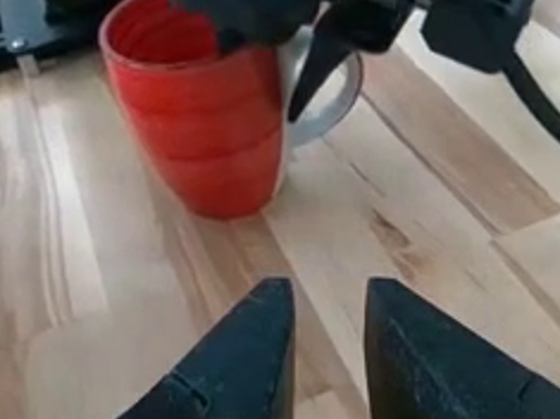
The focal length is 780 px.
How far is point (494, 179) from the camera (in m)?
0.396
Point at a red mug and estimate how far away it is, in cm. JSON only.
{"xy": [203, 103], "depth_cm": 34.2}
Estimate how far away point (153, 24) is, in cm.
39.1
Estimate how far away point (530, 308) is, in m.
0.332
